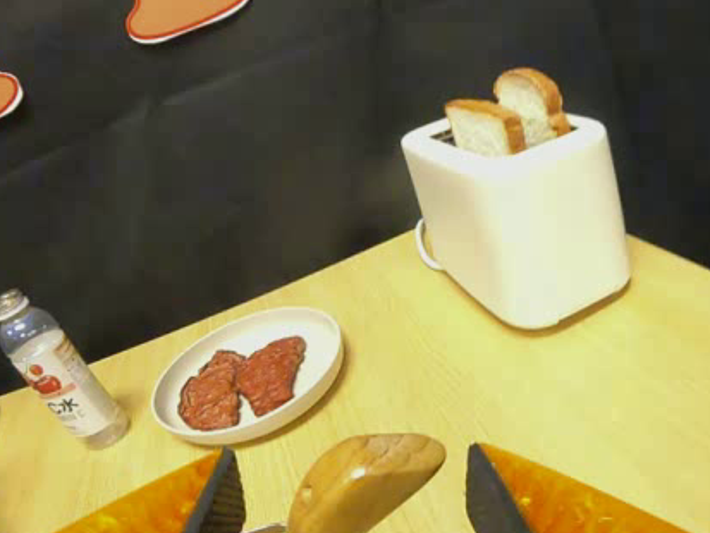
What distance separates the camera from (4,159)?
23.28 inches

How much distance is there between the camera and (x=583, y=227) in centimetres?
38.7

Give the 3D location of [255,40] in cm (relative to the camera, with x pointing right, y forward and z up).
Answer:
(-12.5, 62.1, 31.7)

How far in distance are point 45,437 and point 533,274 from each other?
0.566 metres

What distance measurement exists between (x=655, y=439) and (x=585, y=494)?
0.777 feet

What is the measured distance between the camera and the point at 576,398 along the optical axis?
35.9 cm

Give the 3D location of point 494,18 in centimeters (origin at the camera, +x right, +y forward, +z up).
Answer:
(20.1, 68.5, 39.4)

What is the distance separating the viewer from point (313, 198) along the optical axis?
0.727 m

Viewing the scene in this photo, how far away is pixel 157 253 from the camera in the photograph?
0.700m

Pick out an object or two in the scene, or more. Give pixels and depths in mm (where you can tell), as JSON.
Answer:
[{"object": "small clear bottle", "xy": [59, 391]}, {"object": "white boxy toaster", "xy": [518, 219], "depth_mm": 381}, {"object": "wooden spoon", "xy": [337, 528], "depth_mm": 128}]

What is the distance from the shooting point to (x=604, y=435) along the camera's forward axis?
317 mm

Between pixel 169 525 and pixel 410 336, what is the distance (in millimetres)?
420

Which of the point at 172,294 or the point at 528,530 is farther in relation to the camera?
the point at 172,294

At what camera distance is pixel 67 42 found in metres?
0.556

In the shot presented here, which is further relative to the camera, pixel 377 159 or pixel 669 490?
pixel 377 159

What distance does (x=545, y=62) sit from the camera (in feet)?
2.403

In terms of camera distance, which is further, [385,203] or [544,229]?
[385,203]

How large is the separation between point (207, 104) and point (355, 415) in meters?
0.458
